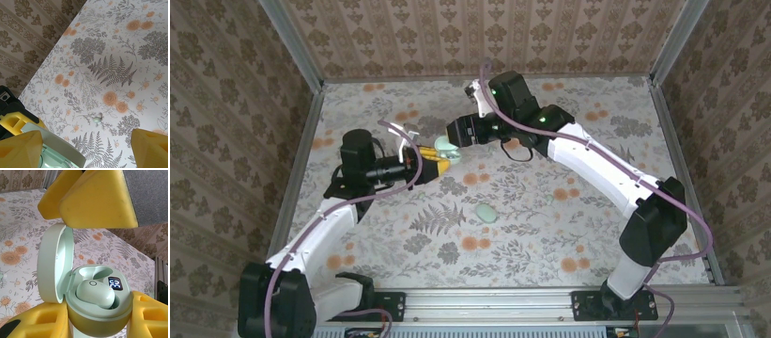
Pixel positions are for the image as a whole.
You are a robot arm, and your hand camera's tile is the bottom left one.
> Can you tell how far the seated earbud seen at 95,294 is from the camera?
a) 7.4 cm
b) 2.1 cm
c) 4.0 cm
a)
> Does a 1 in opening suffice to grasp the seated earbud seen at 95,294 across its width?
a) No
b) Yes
b)
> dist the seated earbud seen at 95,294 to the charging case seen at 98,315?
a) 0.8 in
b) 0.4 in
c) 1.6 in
b)
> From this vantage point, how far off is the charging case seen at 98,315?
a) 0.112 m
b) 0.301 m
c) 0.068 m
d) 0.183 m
c)
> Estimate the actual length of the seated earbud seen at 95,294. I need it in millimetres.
20 mm
